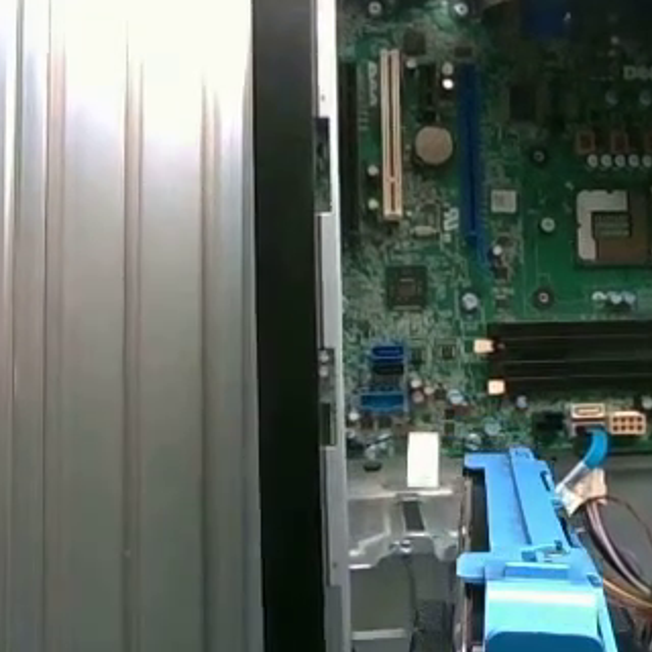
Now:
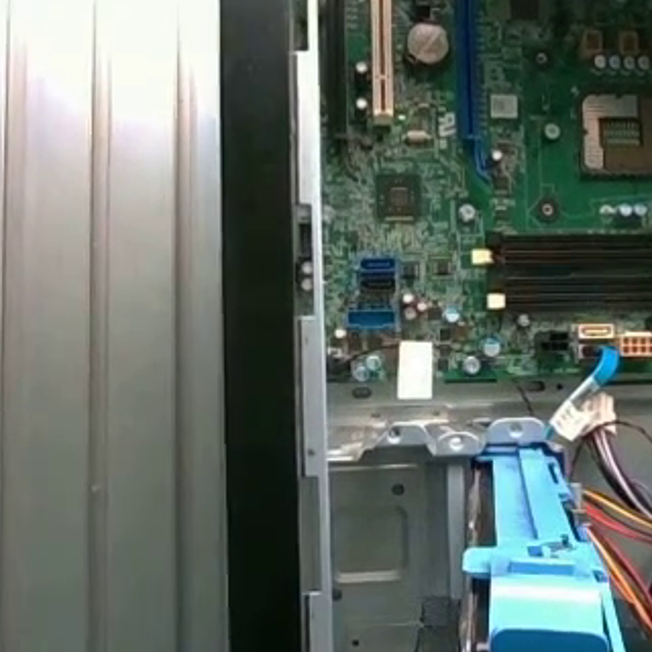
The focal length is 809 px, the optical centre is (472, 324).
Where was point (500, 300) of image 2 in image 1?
[499, 386]
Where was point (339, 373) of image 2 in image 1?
[352, 450]
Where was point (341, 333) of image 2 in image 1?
[354, 415]
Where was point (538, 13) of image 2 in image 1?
[536, 114]
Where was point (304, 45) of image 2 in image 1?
[327, 208]
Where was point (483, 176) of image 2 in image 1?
[485, 267]
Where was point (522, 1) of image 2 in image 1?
[521, 103]
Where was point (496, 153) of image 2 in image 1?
[496, 248]
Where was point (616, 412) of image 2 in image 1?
[606, 485]
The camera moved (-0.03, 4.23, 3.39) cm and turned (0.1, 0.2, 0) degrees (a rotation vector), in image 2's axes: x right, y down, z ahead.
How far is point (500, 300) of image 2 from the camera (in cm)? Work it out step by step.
In image 1: (499, 386)
Lens distortion: small
Without the rotation = (499, 386) rotated by (-0.1, -0.2, 0) degrees = (496, 387)
Shift in y = 387 - 300 = 87 px
Pixels from centre = 387 - 324 = 63 px
Depth = (focal length * move down - pixels from centre * move ahead) / shift = (809 * 4.23 - 63 * 3.39) / 87 = (3422.07 - 213.57) / 87 = 3208.5 / 87 = 36.9 cm
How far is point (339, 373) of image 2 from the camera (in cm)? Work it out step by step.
In image 1: (352, 450)
Lens distortion: small
Without the rotation = (352, 450) rotated by (-0.1, -0.2, 0) degrees = (349, 452)
Shift in y = 452 - 373 = 79 px
Pixels from centre = 452 - 324 = 128 px
Depth = (focal length * move down - pixels from centre * move ahead) / shift = (809 * 4.23 - 128 * 3.39) / 79 = (3422.07 - 433.92) / 79 = 2988.15 / 79 = 37.8 cm
